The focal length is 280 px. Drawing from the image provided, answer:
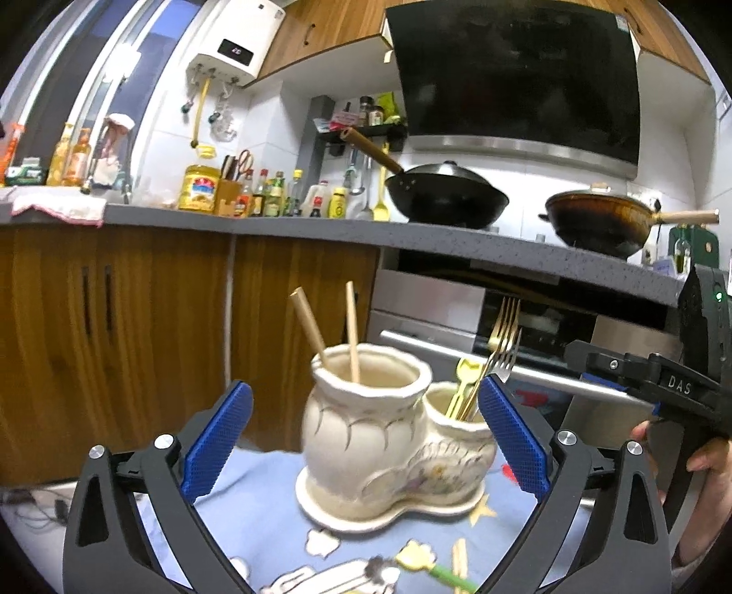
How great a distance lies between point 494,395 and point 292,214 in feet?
3.486

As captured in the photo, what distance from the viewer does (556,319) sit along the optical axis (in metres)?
0.359

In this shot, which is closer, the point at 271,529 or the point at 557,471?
the point at 557,471

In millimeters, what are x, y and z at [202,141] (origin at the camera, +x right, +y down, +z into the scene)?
(-754, -738, 983)

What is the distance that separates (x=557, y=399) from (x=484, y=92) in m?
0.942

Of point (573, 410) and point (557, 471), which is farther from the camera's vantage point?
point (573, 410)

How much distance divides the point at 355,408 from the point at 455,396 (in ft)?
0.404

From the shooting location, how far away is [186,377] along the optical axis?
0.673 metres

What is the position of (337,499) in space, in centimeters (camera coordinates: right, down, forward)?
(-2.2, 15.1, 17.6)

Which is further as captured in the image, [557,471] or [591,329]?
[591,329]

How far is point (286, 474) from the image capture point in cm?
23.6

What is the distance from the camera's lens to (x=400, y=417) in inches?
6.58

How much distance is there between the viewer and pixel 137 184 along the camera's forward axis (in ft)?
2.595

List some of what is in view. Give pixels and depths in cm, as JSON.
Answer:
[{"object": "blue cartoon cloth", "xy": [256, 516], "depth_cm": 17.5}, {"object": "silver fork", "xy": [508, 360], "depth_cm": 25.0}, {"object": "gold fork", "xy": [503, 320], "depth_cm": 27.7}, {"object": "grey counter", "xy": [320, 228], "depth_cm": 53.6}, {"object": "yellow spoon", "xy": [466, 370], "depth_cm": 25.6}, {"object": "cream ceramic holder", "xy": [389, 438], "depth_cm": 16.2}]

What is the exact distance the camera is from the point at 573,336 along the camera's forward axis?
0.345 m

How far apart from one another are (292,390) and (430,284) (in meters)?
0.424

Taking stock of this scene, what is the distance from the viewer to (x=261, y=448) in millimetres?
763

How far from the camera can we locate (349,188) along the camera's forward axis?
1128mm
